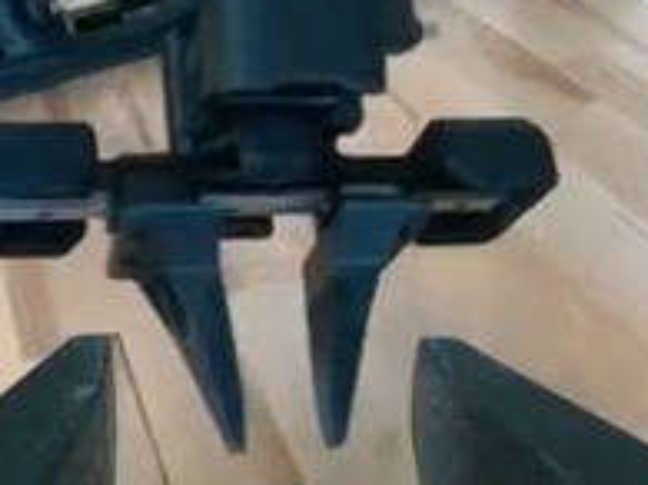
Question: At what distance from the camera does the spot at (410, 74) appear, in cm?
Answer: 61.5 cm

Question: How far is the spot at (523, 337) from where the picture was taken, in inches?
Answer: 16.6 in

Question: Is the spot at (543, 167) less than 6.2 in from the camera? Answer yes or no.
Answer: No

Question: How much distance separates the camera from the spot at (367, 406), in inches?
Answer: 15.7 in

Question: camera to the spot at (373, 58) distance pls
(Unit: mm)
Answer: 308 mm

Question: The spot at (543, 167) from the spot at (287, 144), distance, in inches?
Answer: 3.4 in

